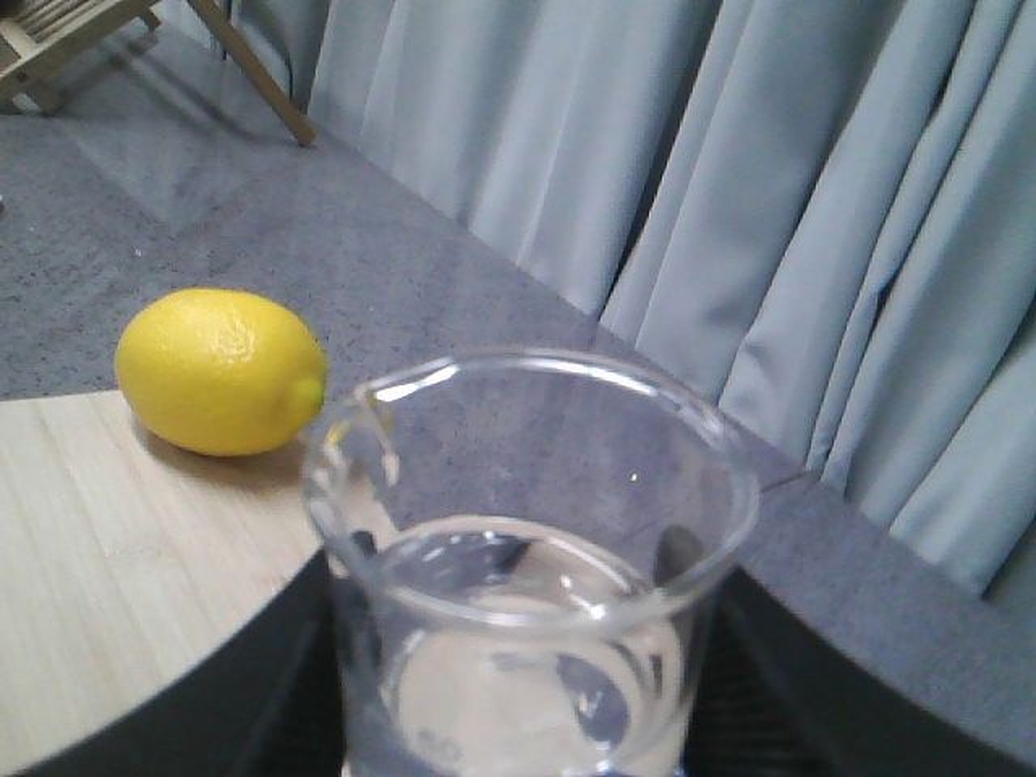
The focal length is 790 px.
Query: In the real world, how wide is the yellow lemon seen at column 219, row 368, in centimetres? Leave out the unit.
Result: 7.8
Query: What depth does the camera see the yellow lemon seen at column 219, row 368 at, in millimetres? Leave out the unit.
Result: 292
